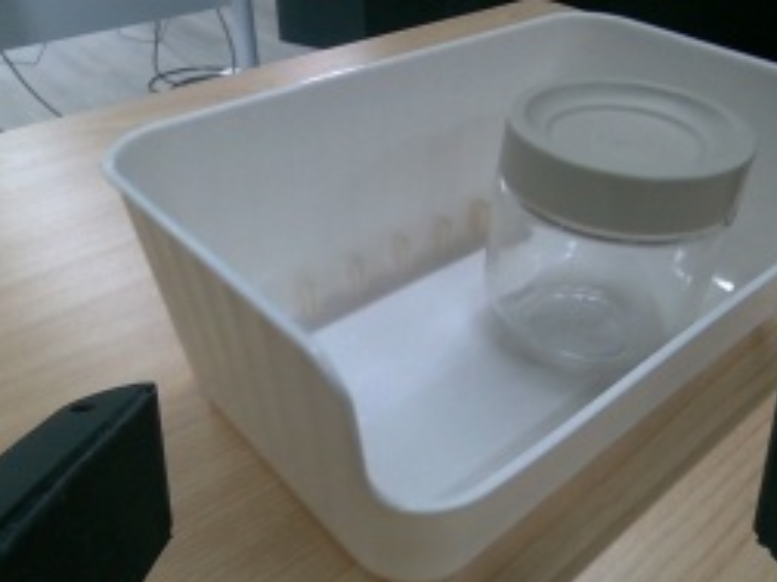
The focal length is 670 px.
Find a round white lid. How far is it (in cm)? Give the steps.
Location: (626, 153)
Opposite edges: (504, 135), (741, 182)
Size in the image = √((741 - 504)² + (182 - 135)²) = 242 px
Actual size ≈ 7.1 cm
Depth = focal length × actual size / size in the image = 670 × 7.1 / 242 = 19.7 cm
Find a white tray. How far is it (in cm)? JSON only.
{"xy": [301, 193], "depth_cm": 24.7}
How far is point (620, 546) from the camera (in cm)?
20.7
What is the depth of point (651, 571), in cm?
20.1
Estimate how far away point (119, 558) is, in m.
0.081
